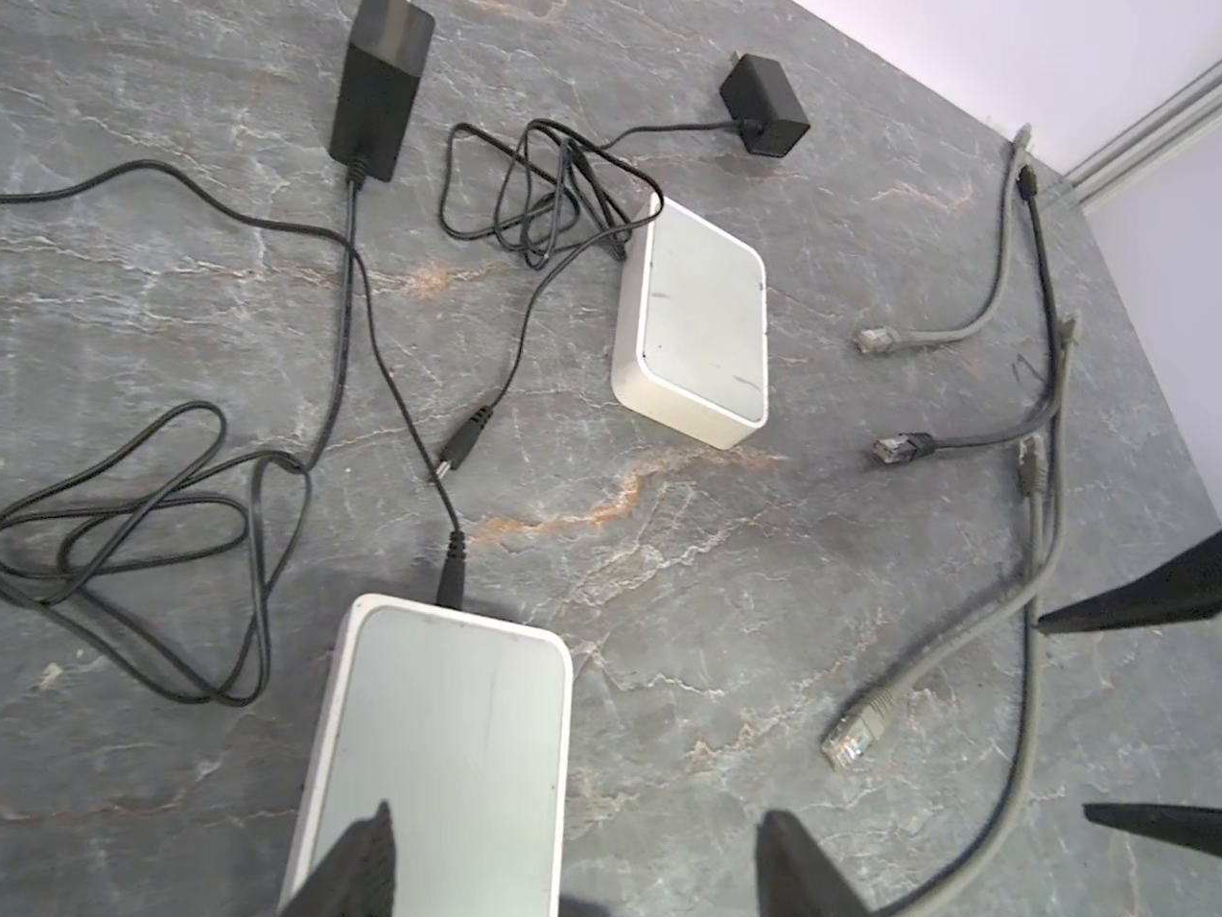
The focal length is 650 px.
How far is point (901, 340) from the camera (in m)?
0.390
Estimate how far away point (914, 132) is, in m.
0.541
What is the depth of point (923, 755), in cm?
29.1
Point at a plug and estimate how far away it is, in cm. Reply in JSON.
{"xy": [390, 32], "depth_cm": 22.8}
